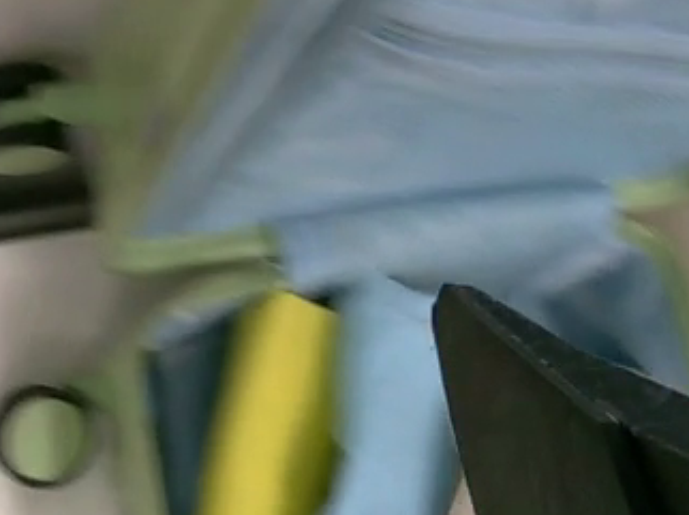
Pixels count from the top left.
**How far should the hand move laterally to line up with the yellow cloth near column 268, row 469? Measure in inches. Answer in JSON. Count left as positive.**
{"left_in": -0.9}

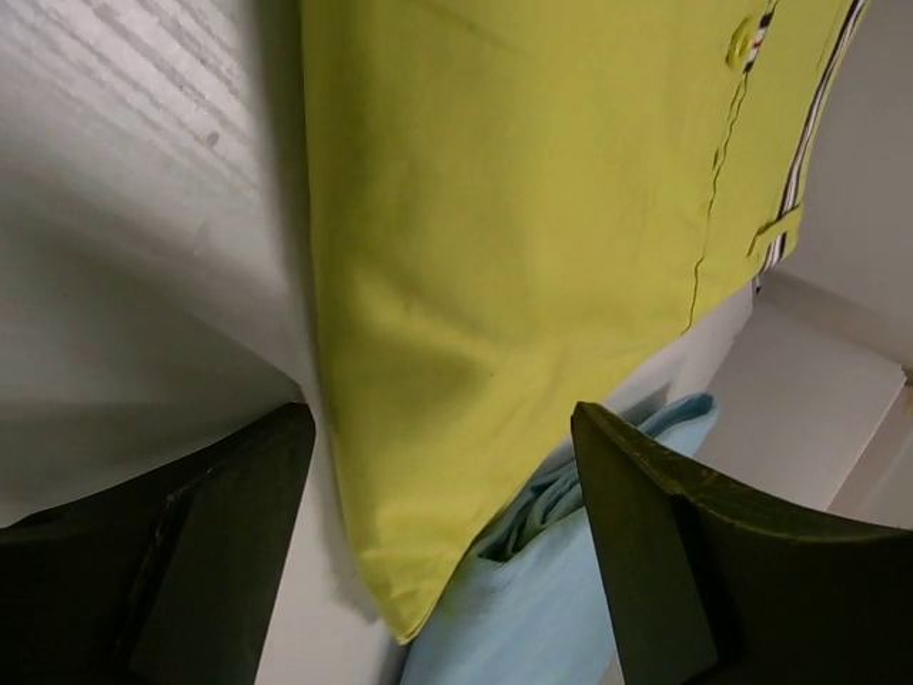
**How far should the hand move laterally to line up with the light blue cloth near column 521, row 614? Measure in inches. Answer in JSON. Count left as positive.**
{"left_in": -1.3}

